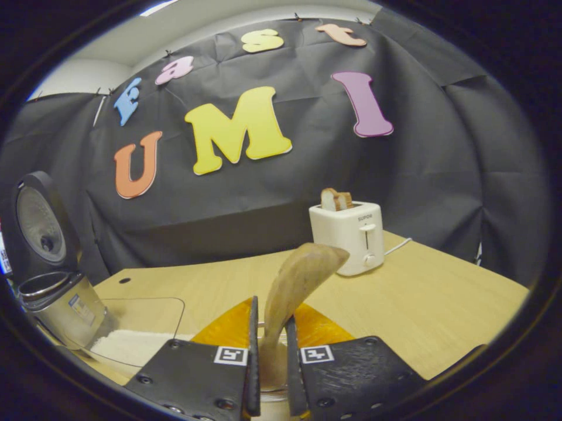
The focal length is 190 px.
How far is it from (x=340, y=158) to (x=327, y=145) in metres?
0.056

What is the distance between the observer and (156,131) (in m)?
0.643

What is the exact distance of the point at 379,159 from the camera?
1.775ft

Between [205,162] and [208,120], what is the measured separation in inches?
7.38

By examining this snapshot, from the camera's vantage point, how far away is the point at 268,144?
565mm

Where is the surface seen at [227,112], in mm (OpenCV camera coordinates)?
(-175, -395, 577)

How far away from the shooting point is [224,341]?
2.74 inches

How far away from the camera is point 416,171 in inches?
21.14

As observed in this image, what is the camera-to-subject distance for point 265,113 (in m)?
0.555

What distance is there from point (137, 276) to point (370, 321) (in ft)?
2.540

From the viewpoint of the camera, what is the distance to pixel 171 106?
0.629m

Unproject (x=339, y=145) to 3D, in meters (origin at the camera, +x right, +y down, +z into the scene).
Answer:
(0.180, -0.226, 0.536)

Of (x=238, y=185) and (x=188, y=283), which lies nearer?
(x=188, y=283)

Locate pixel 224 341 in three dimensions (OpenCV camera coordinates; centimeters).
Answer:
(-2.6, 7.2, 7.0)

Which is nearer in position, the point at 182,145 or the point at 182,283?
the point at 182,283

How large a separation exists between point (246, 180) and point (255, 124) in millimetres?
214

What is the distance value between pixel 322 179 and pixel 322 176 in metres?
0.010

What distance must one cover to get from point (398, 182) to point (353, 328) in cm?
53.7

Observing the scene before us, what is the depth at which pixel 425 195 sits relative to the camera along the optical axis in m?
0.548

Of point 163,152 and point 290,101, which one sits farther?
point 163,152

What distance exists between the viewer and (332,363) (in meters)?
0.049
